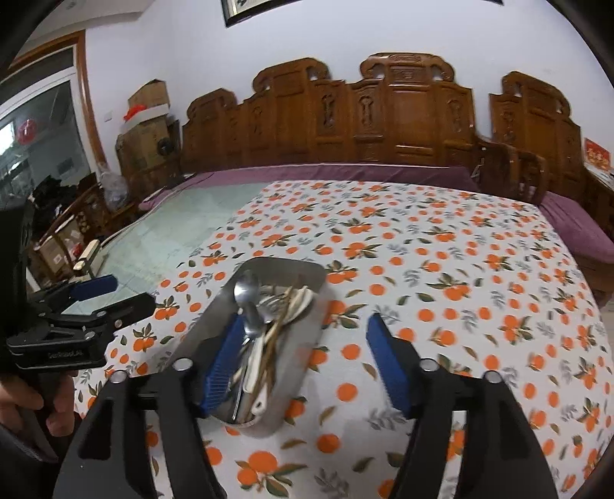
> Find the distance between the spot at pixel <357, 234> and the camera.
Roughly 16.7 in.
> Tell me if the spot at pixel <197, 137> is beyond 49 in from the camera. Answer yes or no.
Yes.
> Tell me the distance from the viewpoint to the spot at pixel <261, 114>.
Roughly 51.2 in.
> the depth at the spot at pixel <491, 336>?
Roughly 8.3 in.
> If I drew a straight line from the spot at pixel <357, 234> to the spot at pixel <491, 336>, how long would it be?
Roughly 11.3 in.
